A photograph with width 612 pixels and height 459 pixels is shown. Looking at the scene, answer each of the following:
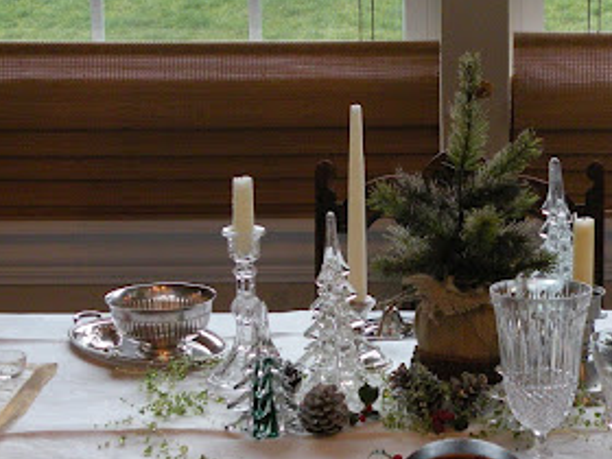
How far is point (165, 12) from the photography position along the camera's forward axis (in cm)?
304

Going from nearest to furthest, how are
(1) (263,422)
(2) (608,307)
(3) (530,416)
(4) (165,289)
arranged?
(3) (530,416)
(1) (263,422)
(4) (165,289)
(2) (608,307)

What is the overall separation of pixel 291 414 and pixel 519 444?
0.81 ft

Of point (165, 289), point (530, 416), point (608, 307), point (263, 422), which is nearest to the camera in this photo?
point (530, 416)

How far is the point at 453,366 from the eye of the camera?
1.57 metres

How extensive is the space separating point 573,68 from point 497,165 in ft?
4.22

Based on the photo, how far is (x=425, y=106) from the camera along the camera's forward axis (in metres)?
2.84

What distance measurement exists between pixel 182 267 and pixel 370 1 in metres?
0.66

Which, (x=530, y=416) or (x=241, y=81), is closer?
(x=530, y=416)

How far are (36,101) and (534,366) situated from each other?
74.1 inches

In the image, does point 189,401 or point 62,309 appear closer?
point 189,401

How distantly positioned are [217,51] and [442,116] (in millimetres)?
461

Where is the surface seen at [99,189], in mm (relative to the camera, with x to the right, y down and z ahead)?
(-407, -80, 2942)

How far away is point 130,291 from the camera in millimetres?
1909

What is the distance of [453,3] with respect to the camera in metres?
2.77

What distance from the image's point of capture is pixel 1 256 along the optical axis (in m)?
2.99

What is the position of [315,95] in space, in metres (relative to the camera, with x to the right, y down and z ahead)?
(0.02, -0.26, 2.85)

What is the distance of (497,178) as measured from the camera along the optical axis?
1.57m

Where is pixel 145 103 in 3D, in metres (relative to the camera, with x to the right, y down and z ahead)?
(-0.31, -0.25, 2.89)

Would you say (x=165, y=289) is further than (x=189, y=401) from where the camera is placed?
Yes

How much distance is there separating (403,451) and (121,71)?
1622mm

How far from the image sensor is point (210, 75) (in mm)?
2886

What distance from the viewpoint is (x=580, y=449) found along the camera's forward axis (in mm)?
1413
